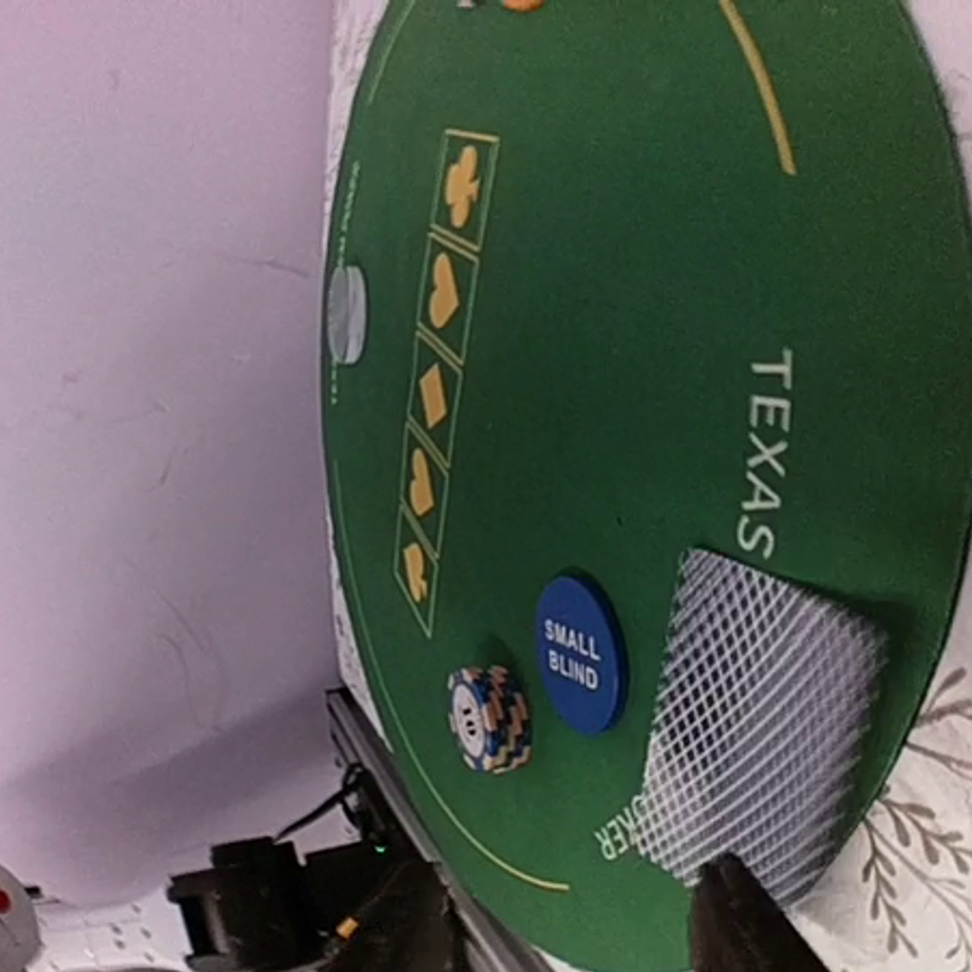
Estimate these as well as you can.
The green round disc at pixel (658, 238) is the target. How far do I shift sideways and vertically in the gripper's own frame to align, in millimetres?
The sideways and vertical offset from the gripper's axis to the green round disc at pixel (658, 238) is 23 millimetres to the right and 76 millimetres up.
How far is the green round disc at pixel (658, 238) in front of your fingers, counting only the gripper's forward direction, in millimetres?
The forward offset of the green round disc at pixel (658, 238) from the gripper's fingertips along the gripper's pointing direction is 118 millimetres.
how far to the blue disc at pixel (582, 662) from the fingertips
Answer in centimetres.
The separation between the fingertips and the blue disc at pixel (582, 662) measures 11.8 centimetres.
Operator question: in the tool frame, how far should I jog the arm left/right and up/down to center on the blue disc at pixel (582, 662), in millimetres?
The sideways and vertical offset from the gripper's axis to the blue disc at pixel (582, 662) is 6 millimetres to the right and 42 millimetres down.
